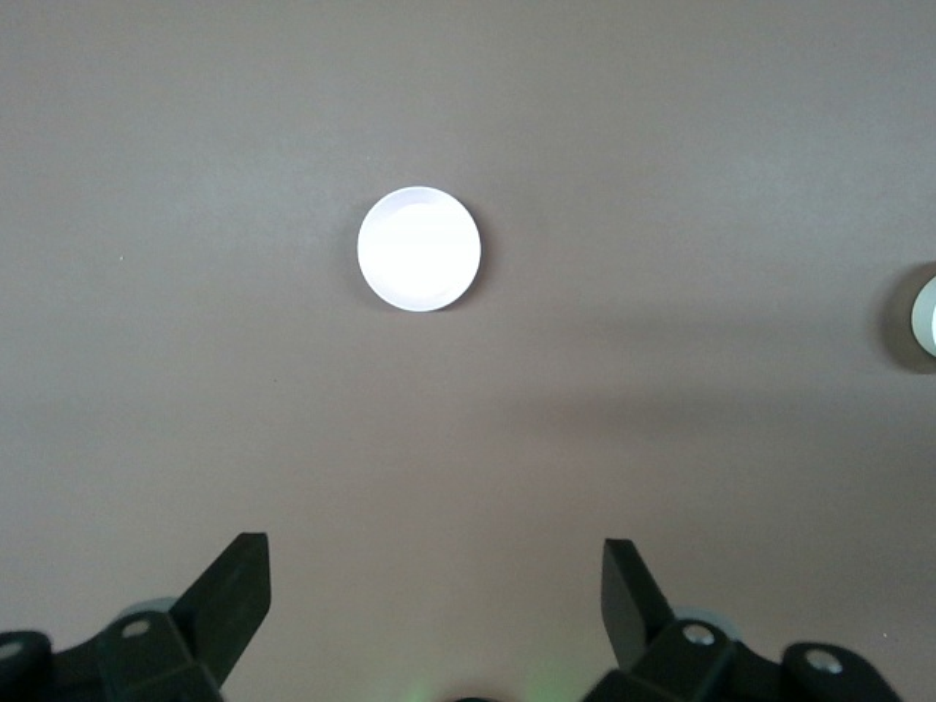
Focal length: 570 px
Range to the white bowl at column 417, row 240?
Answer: 58.9 cm
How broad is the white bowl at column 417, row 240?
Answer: 12.5 cm
